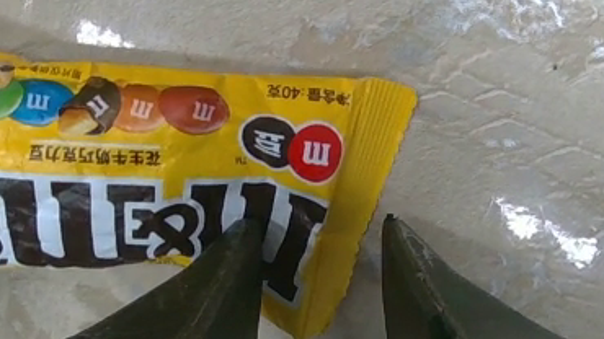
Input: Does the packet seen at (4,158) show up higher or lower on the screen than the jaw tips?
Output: higher
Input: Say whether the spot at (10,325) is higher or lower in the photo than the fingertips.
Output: lower
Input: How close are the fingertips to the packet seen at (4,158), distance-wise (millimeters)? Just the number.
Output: 69
